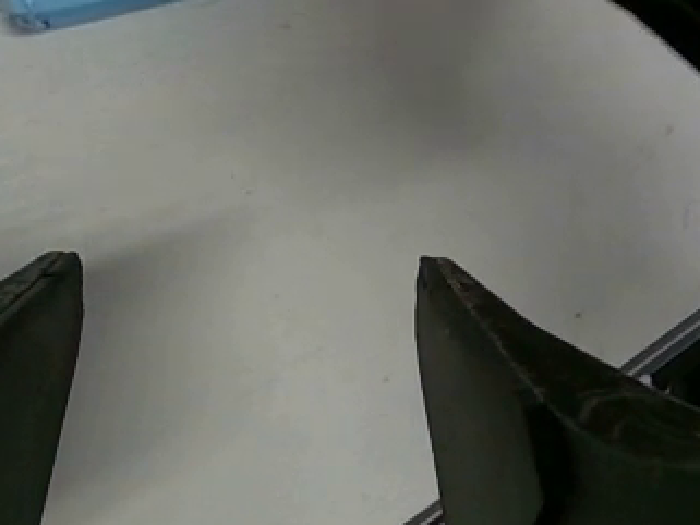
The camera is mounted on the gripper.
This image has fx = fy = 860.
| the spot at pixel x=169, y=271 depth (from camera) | 0.229m |
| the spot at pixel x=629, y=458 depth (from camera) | 0.065m |
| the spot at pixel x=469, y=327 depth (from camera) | 0.111m |
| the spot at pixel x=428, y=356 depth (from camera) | 0.140m |
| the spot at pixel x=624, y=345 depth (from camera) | 0.407m |
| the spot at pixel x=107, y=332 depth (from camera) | 0.222m |
